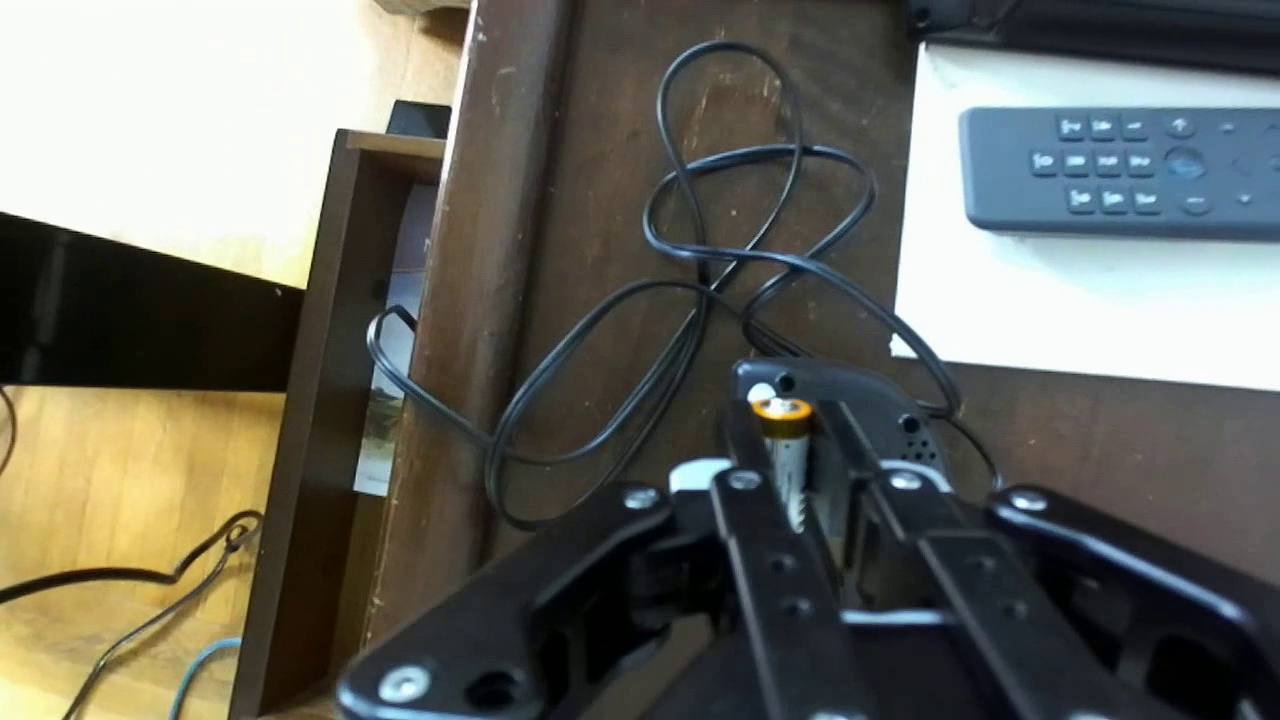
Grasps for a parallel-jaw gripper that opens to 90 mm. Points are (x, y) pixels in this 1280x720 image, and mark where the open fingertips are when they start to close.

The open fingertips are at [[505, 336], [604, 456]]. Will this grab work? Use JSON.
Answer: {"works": true}

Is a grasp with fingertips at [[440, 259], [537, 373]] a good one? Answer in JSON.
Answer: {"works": false, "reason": "finger_hits_object"}

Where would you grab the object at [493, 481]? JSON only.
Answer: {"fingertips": [[546, 333], [605, 393]]}

